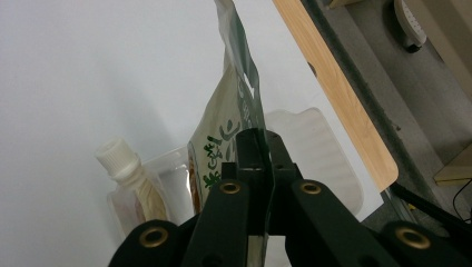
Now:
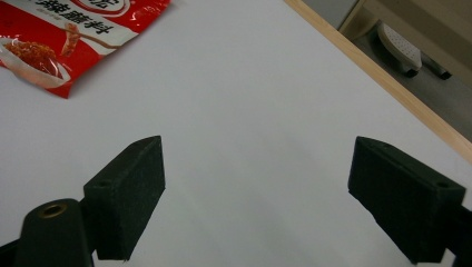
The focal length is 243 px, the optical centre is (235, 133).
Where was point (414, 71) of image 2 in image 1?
[416, 47]
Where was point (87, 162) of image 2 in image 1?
out of view
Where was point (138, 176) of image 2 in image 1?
on the gripper
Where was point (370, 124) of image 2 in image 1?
[251, 48]
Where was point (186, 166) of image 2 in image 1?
[67, 35]
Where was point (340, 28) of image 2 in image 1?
out of view
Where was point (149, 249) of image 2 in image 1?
[19, 76]
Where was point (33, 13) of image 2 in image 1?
out of view
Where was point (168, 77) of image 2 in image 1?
out of view
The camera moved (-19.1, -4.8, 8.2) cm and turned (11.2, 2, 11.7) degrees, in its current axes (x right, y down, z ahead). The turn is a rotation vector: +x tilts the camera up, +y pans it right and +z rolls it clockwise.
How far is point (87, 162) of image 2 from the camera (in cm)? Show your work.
In image 1: out of view, so can't triangulate
Estimated depth ~ 20.3 cm
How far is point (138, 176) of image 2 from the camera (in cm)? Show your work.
In image 1: it moves with the camera, so can't triangulate
Estimated depth ~ 7.7 cm
